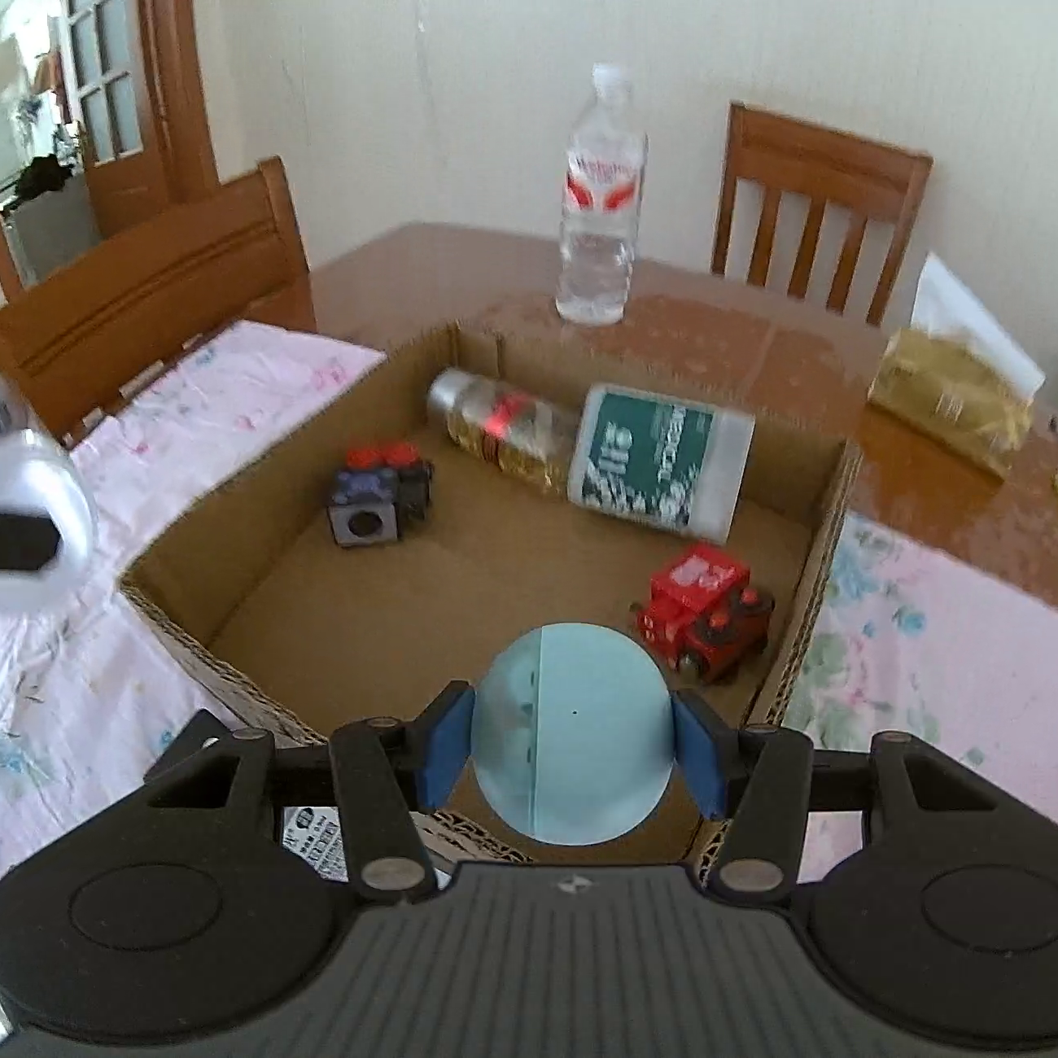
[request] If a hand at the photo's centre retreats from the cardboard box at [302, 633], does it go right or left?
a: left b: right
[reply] b
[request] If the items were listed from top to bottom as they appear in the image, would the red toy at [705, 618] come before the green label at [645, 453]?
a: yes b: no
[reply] b
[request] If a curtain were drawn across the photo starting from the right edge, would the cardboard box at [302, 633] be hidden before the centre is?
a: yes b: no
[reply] b
